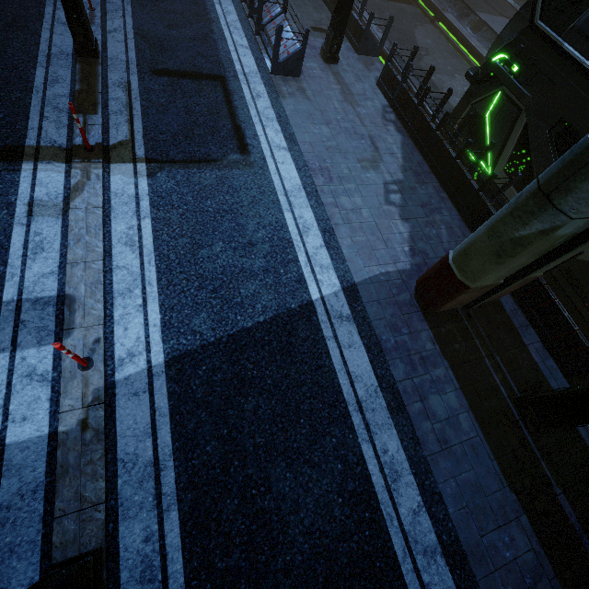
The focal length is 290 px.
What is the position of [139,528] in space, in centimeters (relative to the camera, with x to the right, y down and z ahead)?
(-198, 299, 375)

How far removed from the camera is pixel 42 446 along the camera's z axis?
3.94 meters

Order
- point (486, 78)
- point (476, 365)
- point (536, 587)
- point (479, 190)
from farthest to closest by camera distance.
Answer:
point (486, 78)
point (479, 190)
point (476, 365)
point (536, 587)

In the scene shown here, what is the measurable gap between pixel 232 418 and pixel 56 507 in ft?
7.57

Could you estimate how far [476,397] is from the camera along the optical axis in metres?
5.69

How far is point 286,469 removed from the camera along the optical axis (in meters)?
4.42

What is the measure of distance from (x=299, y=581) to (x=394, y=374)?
3346 millimetres

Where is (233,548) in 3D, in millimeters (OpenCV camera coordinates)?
(-804, 3329, 3867)

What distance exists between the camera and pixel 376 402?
520cm

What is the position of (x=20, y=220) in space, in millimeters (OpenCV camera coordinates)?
(-4935, -1335, 5309)

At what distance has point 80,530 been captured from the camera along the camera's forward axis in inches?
142

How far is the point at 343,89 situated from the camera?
10.0 m

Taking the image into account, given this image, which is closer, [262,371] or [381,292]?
[262,371]

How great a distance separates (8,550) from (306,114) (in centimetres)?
1062

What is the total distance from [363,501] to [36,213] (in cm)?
747

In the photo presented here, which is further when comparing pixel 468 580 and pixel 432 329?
pixel 432 329

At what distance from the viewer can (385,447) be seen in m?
4.88

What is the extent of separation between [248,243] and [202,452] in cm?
388

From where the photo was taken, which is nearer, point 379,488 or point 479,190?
point 379,488

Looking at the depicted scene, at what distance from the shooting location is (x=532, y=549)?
466cm

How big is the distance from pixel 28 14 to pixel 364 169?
33.5 feet

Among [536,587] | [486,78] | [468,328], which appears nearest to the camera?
[536,587]

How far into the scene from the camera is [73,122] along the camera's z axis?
6.68 metres
